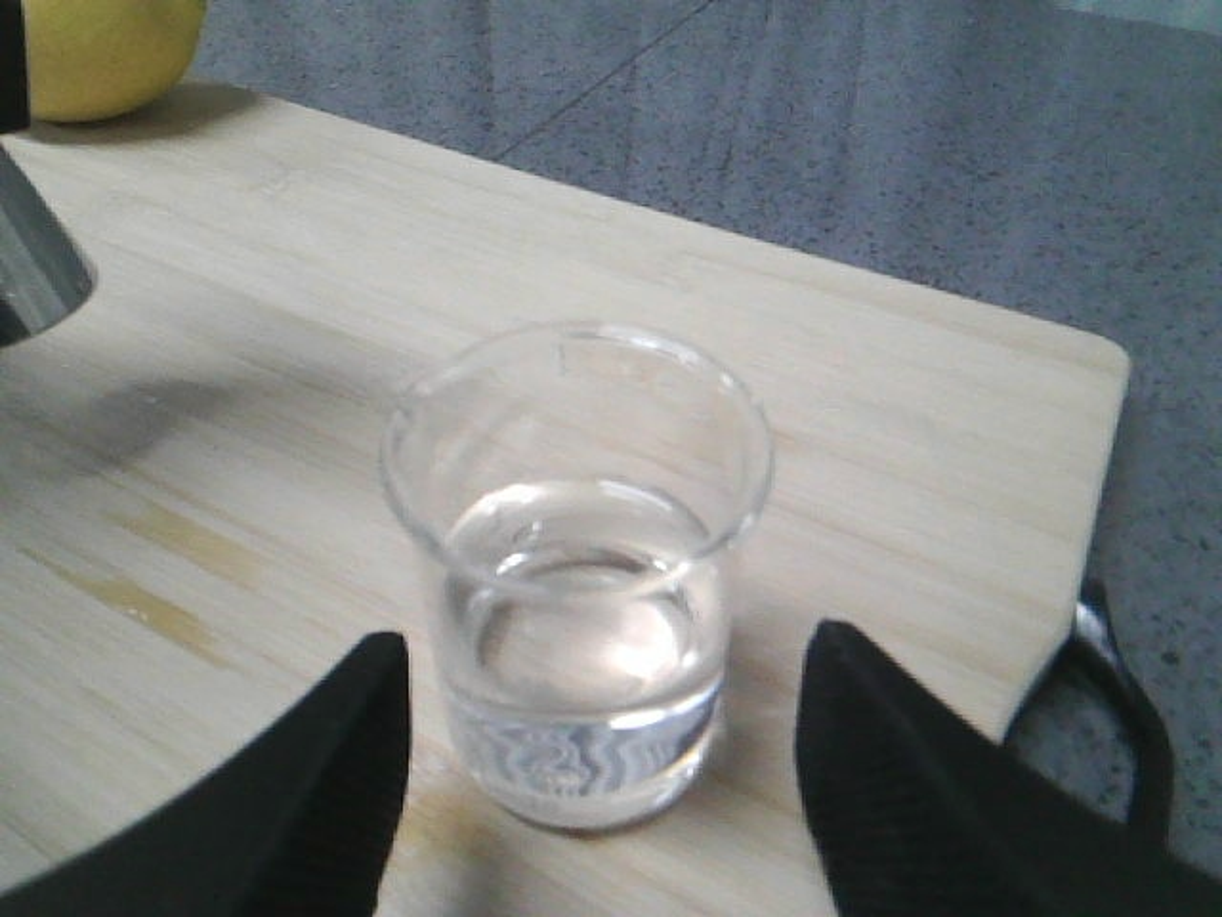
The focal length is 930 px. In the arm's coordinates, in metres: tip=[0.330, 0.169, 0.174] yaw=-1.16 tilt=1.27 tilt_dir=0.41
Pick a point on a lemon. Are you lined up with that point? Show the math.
Lemon: at (104, 58)
Where the gripper would land if it went straight down: (623, 780)
Gap right in the image ≈ -0.153 m
Gap up in the image ≈ 0.229 m
Image right, in the arm's axes = (cos(yaw), sin(yaw)) = (cos(-1.16), sin(-1.16)) = (0.399, -0.917)
Image up, in the arm's axes = (-sin(yaw), cos(yaw)) = (0.917, 0.399)
Move = gap right * image right + gap up * image up = -0.153 * (0.399, -0.917) + 0.229 * (0.917, 0.399) = (0.149, 0.232) m
Goal = tip + move = (0.330, 0.169) + (0.149, 0.232) = (0.479, 0.401) m
Length of the move = sqrt(0.149^2 + 0.232^2) = 0.276 m
Lined up (within 0.02 m)? 0.276 >= 0.02, so no
